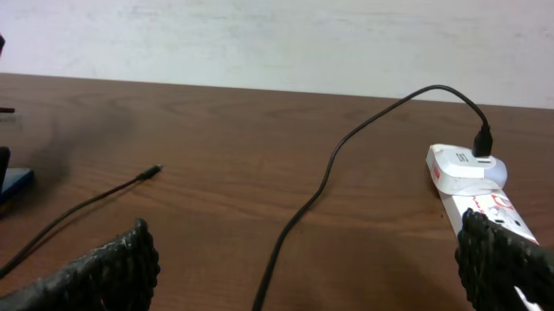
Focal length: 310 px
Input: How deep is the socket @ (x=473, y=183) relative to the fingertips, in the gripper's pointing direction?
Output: 0.195 m
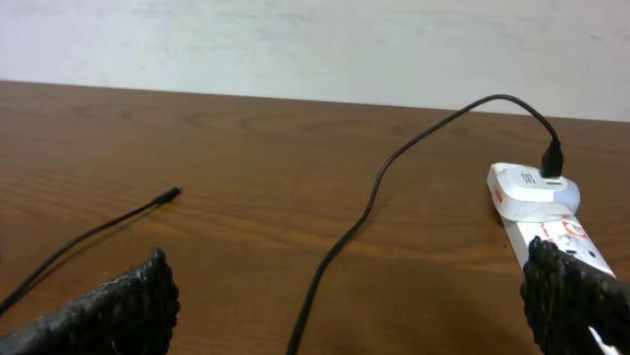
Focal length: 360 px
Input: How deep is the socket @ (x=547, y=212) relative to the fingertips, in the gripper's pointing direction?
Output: 0.195 m
